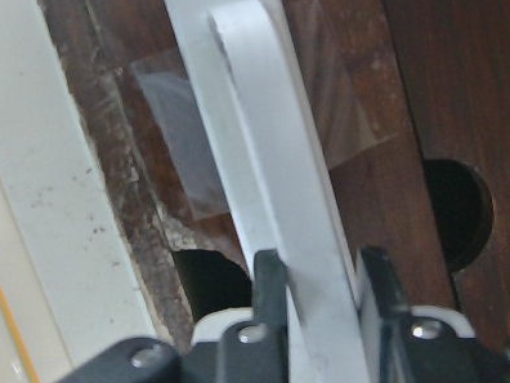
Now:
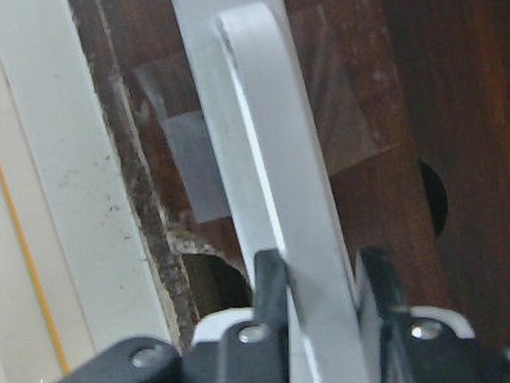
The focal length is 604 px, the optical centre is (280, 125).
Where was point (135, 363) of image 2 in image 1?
on the gripper
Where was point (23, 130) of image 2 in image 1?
out of view
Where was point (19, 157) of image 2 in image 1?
out of view
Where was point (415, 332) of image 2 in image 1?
on the gripper
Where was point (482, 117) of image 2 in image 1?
out of view
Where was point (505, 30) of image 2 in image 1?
out of view
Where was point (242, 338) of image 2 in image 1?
on the gripper
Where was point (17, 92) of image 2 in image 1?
out of view
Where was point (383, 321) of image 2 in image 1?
on the gripper
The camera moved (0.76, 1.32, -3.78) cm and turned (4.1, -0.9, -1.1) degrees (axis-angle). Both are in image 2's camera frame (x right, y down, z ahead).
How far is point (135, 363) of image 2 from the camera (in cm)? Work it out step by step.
Match in image 1: it moves with the camera, so can't triangulate
Estimated depth: about 10.1 cm
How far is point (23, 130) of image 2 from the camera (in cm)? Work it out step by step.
Match in image 1: out of view, so can't triangulate
Estimated depth: about 21.1 cm
